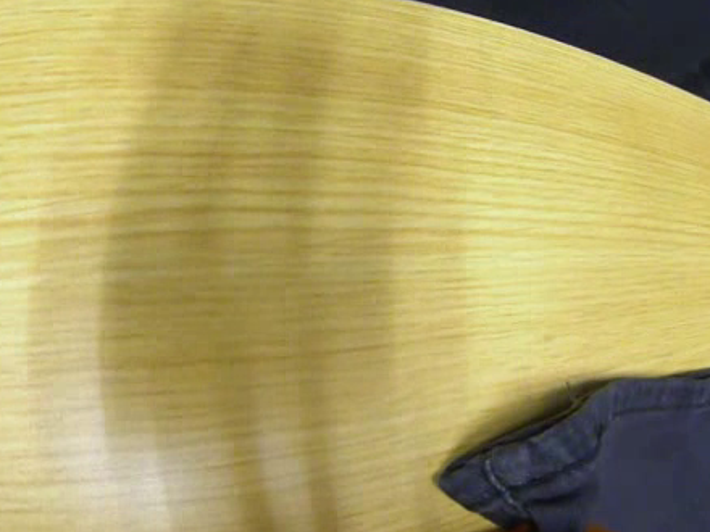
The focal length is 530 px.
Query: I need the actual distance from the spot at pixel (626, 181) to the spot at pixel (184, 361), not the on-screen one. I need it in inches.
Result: Roughly 6.5 inches in a straight line.
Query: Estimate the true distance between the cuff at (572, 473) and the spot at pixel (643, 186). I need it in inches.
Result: Straight line: 5.1 inches.
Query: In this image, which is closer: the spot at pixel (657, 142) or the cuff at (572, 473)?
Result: The cuff at (572, 473) is closest.
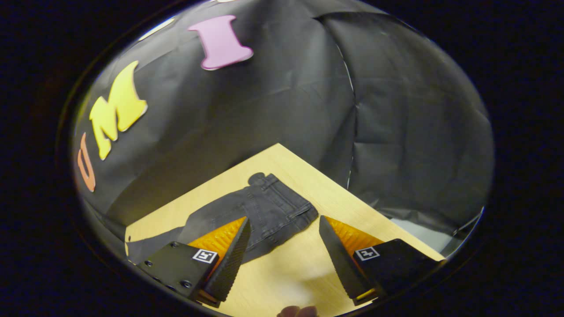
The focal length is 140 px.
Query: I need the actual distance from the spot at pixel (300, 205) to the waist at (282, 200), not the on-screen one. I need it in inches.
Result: Roughly 1.7 inches in a straight line.
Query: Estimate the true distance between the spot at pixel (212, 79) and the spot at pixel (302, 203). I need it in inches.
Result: Straight line: 18.0 inches.
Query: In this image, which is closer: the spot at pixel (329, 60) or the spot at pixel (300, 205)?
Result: The spot at pixel (300, 205) is closest.
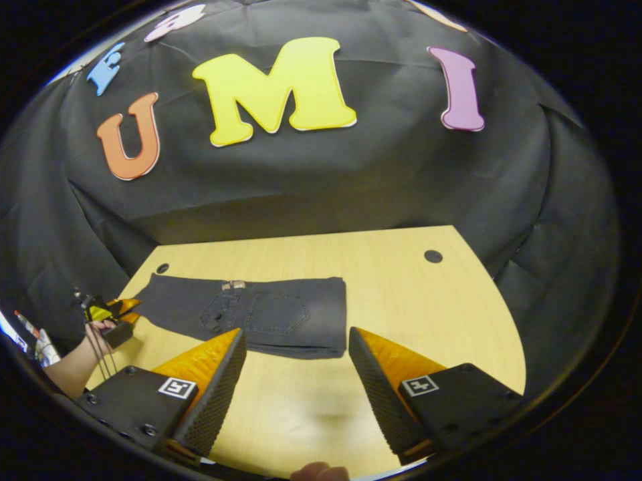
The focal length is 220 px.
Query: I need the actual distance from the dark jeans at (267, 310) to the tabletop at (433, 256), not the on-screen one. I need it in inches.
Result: Roughly 18.2 inches in a straight line.
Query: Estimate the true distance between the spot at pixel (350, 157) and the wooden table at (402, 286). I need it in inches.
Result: Straight line: 14.6 inches.
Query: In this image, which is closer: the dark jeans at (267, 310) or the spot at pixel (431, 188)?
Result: The dark jeans at (267, 310) is closest.
